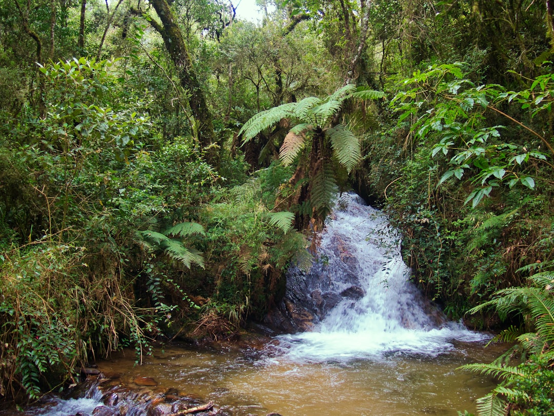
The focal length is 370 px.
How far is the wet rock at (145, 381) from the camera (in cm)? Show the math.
Edges: (133, 379), (157, 383)
Physical span ≈ 28.7 cm
Span in the image = √((157 - 133)² + (383 - 379)²) = 24 px
Distance = focal length · physical span / span in the image = 370 · 28.7 / 24 = 442.5 cm
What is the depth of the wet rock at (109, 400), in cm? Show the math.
Edges: (103, 399), (118, 399)
Physical span ≈ 16.8 cm
Span in the image = 118 - 103 = 15 px
Distance = focal length · physical span / span in the image = 370 · 16.8 / 15 = 414.4 cm
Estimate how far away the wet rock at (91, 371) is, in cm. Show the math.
Edges: (80, 371), (100, 371)
Physical span ≈ 24.0 cm
Span in the image = 100 - 80 = 20 px
Distance = focal length · physical span / span in the image = 370 · 24.0 / 20 = 444.0 cm
